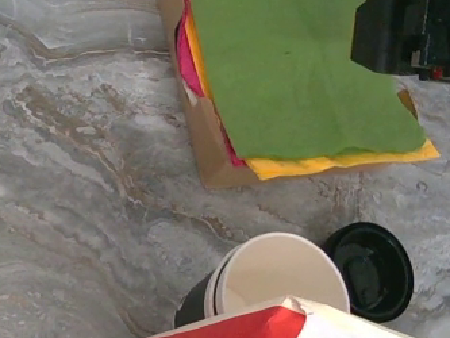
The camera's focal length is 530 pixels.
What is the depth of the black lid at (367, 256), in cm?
45.9
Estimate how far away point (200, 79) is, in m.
0.449
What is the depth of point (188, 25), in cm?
45.9
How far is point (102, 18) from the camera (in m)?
0.496
